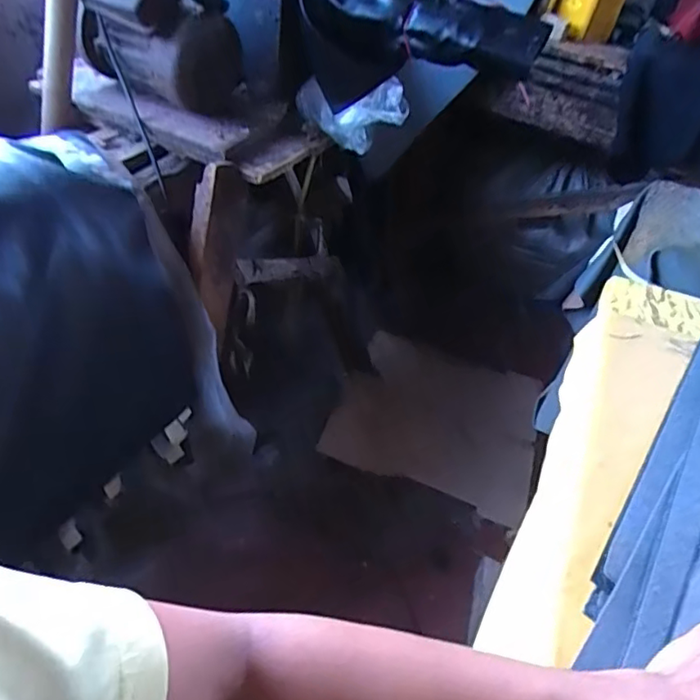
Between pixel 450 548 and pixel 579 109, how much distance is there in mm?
1058

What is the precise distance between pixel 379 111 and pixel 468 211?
28.62 inches

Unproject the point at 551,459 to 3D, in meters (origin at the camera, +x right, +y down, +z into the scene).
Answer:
(0.186, 0.101, 0.539)

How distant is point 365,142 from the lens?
3.633 ft

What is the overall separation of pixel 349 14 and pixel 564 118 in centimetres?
72.0

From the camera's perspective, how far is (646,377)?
1.875 feet

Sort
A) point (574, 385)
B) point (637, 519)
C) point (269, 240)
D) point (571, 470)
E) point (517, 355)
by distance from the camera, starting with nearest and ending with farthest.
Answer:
point (637, 519) < point (571, 470) < point (574, 385) < point (269, 240) < point (517, 355)

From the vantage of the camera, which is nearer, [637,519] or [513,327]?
[637,519]

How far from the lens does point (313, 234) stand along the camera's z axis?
1.29 m

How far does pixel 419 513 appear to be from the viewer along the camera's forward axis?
4.003 ft

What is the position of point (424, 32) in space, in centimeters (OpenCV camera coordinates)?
(11.3, -47.9, 88.1)

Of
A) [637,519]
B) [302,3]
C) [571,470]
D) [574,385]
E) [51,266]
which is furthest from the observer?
[302,3]

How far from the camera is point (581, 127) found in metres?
1.42

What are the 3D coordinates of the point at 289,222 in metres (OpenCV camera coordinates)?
(-0.132, -0.280, 1.286)

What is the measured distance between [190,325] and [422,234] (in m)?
0.94

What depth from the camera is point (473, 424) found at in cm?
147.7

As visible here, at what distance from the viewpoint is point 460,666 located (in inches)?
12.55

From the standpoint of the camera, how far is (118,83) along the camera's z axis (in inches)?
39.12

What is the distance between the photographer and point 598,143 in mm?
1442

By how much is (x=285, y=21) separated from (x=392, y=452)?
3.193ft

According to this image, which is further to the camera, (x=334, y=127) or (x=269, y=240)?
(x=269, y=240)

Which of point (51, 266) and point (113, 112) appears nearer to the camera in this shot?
point (51, 266)

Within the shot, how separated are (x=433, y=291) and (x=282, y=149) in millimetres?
936
